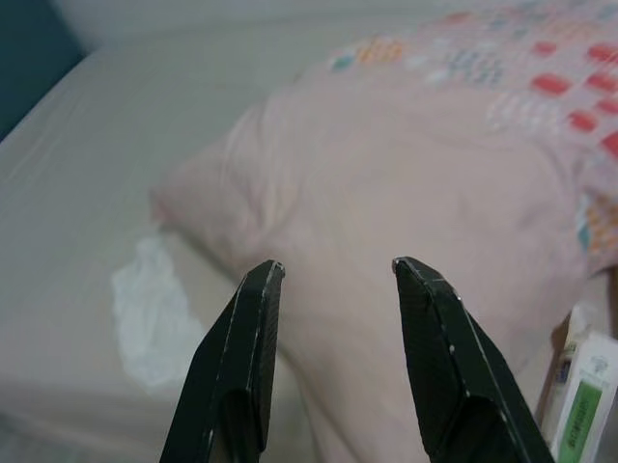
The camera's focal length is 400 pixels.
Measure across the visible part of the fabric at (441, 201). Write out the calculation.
Physical size ≈ 33.6 cm
Edges: (341, 51), (539, 347)
Size in pixels = √((539 − 341)² + (347 − 51)²) = 356 px
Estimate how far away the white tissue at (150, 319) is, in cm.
43.1
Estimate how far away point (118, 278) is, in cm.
48.5
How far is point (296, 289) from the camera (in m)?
0.296
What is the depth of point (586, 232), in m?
0.310
